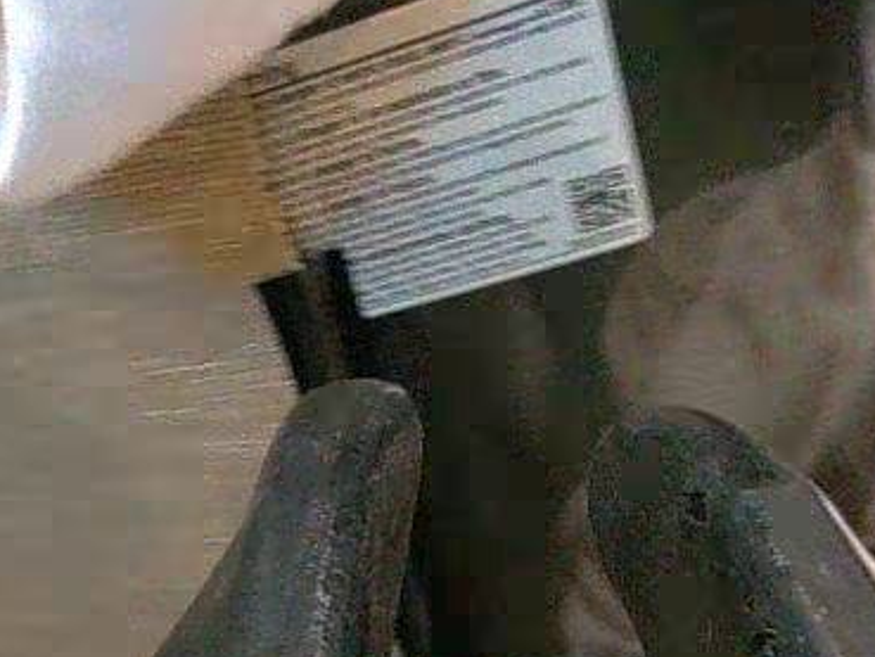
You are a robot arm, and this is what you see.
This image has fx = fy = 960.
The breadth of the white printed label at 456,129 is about 58 millimeters.
